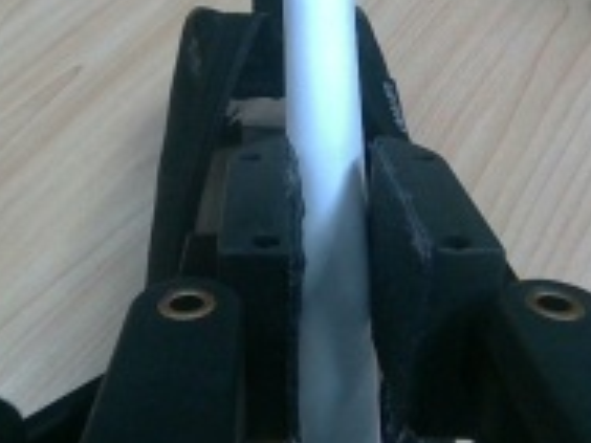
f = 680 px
<question>Next, the distance between the white tube at (319, 4) and point (253, 29). Give it in centimeters. Roughly is fine.</question>
<answer>9 cm</answer>
<question>dist point (447, 10) to point (271, 102)? Give it in centimeters. Roughly is fine.</question>
<answer>11 cm</answer>
<question>Identify the one closer to the camera: point (447, 10) or the white tube at (319, 4).</question>
<answer>The white tube at (319, 4)</answer>
<question>i need the depth for point (271, 102)
Give it in centimeters. Roughly is fine.</question>
<answer>26 cm</answer>
<question>Need depth of point (26, 378) from the camera. Give it in centimeters. Roughly is fine.</question>
<answer>22 cm</answer>
<question>Please give distance of point (322, 1) from point (501, 54). Give it in centimeters. Roughly is fine.</question>
<answer>20 cm</answer>
<question>Of point (501, 54) and point (253, 29), is the latter farther from the camera? Write 1 for yes and 0 for no.</question>
<answer>0</answer>
